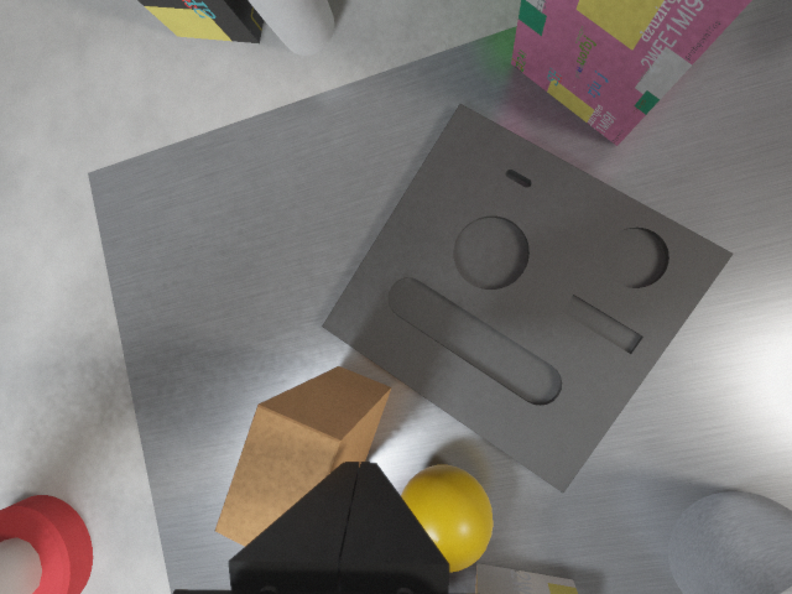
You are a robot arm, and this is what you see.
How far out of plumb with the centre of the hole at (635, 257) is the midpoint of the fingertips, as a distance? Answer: 6.7 inches
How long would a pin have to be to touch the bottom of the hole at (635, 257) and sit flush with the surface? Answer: 0.2 inches
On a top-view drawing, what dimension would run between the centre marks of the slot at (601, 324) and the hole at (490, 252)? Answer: 3.1 inches
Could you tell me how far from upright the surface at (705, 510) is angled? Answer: 2°
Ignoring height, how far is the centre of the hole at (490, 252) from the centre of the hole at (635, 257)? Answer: 3.3 inches
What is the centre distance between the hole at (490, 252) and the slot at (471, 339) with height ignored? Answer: 2.2 inches
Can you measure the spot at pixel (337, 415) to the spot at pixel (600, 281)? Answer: 6.9 inches
